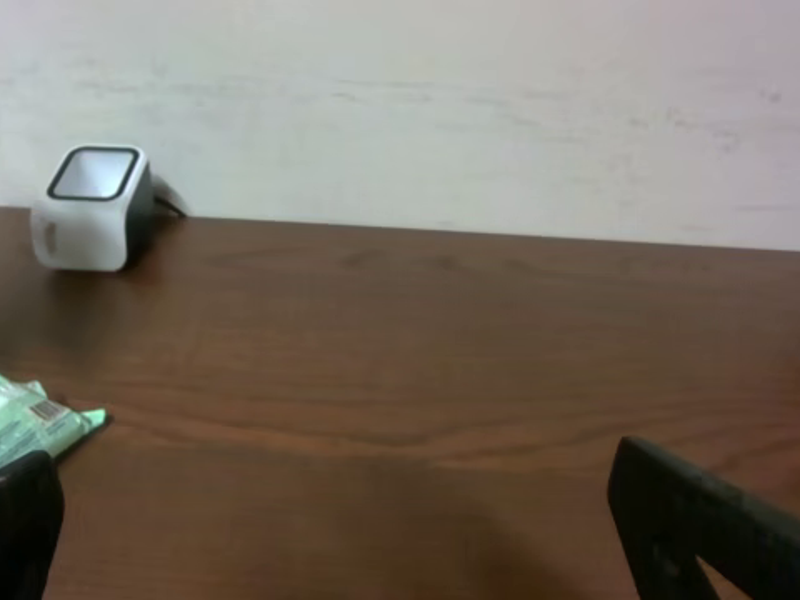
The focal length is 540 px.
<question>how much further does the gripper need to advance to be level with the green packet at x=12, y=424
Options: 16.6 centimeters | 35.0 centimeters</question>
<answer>16.6 centimeters</answer>
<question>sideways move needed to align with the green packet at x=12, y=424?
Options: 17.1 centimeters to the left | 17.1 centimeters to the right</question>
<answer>17.1 centimeters to the left</answer>
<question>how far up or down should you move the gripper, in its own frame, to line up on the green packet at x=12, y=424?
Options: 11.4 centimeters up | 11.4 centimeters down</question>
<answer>11.4 centimeters down</answer>
